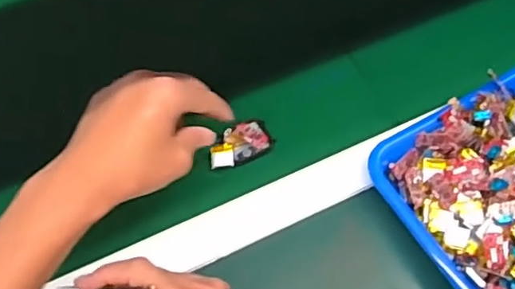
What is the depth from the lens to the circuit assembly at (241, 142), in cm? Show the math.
Opposite edges: (209, 163), (270, 135)
Physical span across the view ≈ 6.1 cm
Apparent span = √((270 - 209)² + (163 - 135)²) = 67 px
Focal length ≈ 560 px
Distance = focal length · physical span / apparent span = 560 · 6.1 / 67 = 51.0 cm
